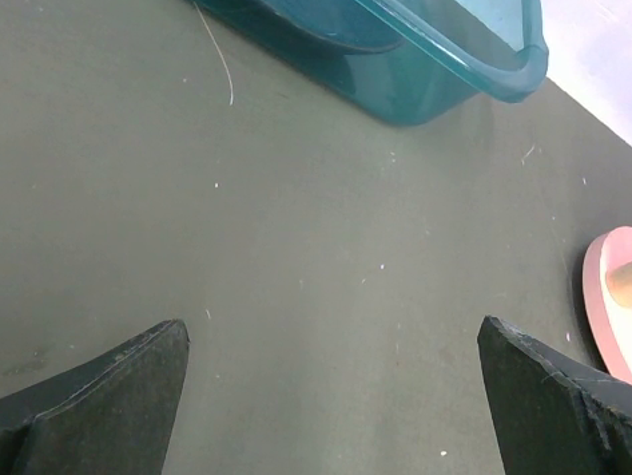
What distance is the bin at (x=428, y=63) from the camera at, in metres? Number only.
0.302
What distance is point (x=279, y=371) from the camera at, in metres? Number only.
0.240
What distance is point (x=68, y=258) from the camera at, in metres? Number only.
0.214
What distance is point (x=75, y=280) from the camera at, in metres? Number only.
0.211
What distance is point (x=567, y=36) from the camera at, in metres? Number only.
0.543
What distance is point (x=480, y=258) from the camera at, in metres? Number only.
0.355
